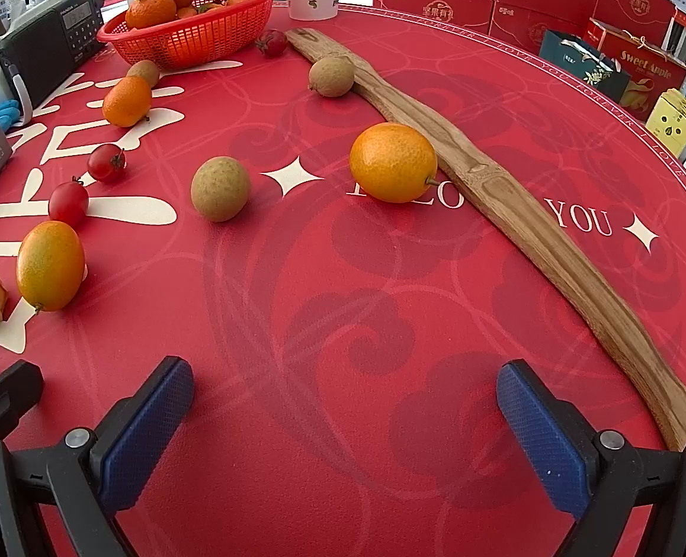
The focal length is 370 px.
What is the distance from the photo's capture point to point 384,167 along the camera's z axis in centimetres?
13.7

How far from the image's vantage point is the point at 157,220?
153mm

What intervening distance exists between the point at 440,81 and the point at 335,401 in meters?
0.224

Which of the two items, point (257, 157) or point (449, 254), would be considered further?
point (257, 157)

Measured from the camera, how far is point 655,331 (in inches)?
4.77

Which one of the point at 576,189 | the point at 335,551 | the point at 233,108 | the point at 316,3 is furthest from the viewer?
the point at 316,3

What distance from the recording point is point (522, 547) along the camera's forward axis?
82mm

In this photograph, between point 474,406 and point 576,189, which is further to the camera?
point 576,189

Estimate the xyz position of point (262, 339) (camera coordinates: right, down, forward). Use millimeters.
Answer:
(-28, 21, 124)

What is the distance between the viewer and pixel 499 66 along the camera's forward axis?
9.92 inches

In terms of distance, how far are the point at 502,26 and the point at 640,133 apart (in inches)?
44.19

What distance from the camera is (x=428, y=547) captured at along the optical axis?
8.6cm

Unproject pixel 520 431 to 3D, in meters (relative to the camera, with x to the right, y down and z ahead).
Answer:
(0.051, 0.045, 0.091)

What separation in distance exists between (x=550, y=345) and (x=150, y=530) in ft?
0.507

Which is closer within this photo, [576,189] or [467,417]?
[467,417]

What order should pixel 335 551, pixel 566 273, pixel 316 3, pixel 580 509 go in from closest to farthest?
pixel 580 509 → pixel 335 551 → pixel 566 273 → pixel 316 3

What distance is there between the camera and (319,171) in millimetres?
170

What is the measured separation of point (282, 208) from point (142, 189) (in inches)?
3.13

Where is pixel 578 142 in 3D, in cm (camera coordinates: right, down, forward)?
(15.8, -8.9, 19.5)

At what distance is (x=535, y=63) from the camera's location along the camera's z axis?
0.877 ft

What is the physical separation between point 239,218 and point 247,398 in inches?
3.09

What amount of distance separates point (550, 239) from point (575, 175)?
74mm

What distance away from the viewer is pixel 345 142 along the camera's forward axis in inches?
7.18
